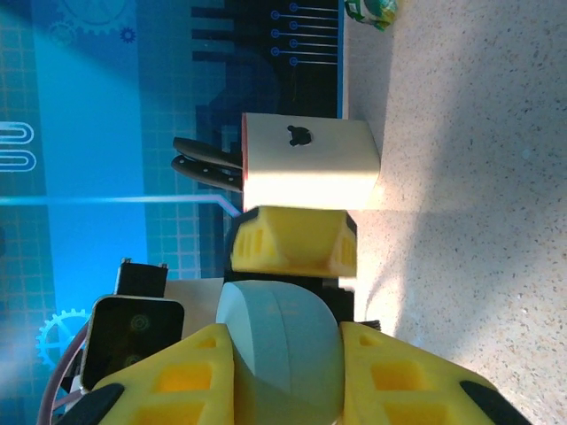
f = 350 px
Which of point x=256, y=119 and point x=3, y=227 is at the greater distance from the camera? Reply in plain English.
Point x=3, y=227 is further away.
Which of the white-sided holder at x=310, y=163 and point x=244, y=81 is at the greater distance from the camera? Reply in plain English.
Point x=244, y=81 is further away.
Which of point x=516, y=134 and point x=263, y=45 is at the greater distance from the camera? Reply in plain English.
Point x=263, y=45 is further away.
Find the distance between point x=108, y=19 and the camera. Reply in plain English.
Maybe 68 cm.
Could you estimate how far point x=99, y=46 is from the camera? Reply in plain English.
Maybe 68 cm.
